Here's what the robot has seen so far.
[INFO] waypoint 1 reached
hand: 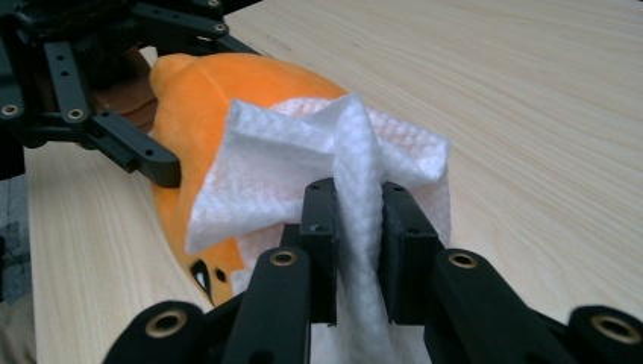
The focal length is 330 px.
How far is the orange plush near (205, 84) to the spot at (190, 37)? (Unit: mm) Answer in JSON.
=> {"value_mm": 71}
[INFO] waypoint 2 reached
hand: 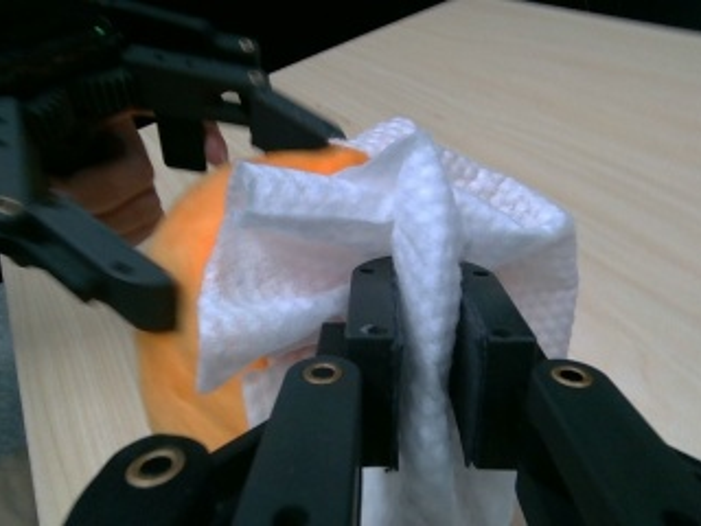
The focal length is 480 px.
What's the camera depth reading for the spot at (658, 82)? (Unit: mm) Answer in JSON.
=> {"value_mm": 377}
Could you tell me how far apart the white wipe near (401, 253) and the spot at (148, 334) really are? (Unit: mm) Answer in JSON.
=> {"value_mm": 59}
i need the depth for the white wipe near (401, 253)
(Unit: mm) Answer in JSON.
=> {"value_mm": 91}
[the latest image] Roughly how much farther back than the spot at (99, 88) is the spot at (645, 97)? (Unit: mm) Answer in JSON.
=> {"value_mm": 197}
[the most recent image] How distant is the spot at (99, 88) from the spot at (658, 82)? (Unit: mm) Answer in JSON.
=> {"value_mm": 409}
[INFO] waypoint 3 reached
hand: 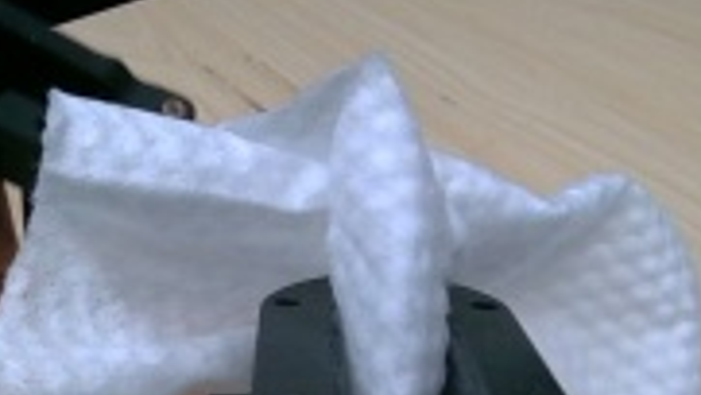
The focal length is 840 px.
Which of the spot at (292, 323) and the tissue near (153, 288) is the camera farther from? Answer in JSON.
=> {"value": "tissue near (153, 288)"}
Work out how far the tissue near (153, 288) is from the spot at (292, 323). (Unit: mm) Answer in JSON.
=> {"value_mm": 29}
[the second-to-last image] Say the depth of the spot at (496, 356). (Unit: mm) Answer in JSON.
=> {"value_mm": 70}
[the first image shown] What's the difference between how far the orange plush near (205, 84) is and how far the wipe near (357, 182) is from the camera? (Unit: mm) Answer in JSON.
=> {"value_mm": 45}
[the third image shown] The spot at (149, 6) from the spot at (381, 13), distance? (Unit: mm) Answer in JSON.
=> {"value_mm": 152}
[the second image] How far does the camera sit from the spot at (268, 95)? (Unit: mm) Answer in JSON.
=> {"value_mm": 170}
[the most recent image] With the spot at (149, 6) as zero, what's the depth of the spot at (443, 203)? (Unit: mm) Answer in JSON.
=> {"value_mm": -457}
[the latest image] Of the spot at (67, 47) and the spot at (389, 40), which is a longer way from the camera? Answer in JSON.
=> {"value": "spot at (389, 40)"}
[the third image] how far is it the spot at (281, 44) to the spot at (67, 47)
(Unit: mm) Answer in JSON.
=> {"value_mm": 317}
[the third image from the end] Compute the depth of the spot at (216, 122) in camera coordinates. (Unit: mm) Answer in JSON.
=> {"value_mm": 116}
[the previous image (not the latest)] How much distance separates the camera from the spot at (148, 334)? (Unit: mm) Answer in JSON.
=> {"value_mm": 106}
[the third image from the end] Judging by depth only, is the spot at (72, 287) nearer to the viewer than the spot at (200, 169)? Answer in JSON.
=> {"value": false}
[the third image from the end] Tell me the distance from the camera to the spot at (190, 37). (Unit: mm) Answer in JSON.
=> {"value_mm": 184}
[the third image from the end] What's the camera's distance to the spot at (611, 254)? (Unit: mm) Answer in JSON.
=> {"value_mm": 176}
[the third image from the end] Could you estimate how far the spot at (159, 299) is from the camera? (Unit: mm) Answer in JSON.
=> {"value_mm": 195}
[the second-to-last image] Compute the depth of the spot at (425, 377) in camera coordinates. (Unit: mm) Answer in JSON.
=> {"value_mm": 83}
